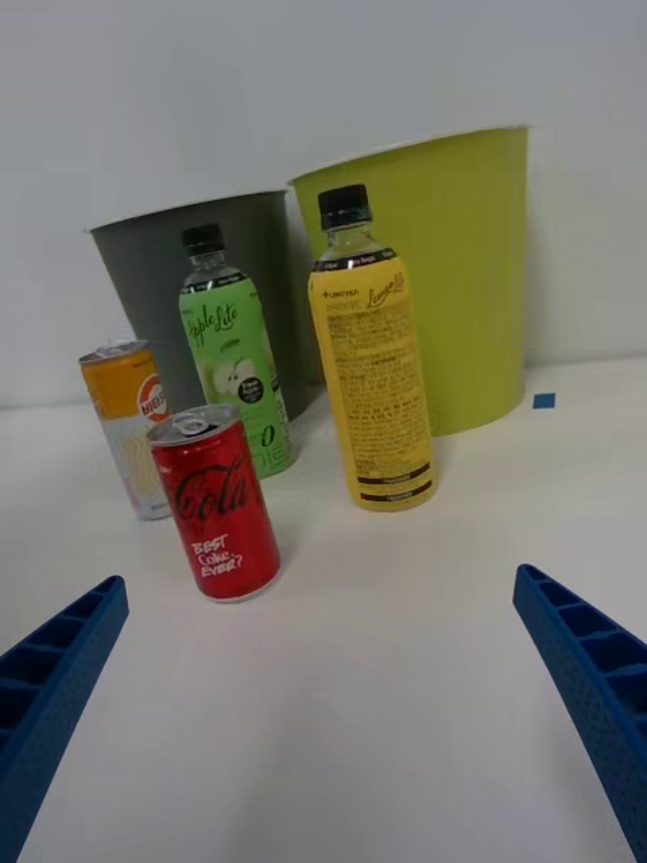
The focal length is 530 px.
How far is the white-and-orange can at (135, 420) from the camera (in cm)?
40.5
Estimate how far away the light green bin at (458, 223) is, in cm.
42.2
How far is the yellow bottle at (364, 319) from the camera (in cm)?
33.3
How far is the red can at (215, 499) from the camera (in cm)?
30.2
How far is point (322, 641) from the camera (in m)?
0.27
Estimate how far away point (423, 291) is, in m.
0.41
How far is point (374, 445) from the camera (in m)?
0.34
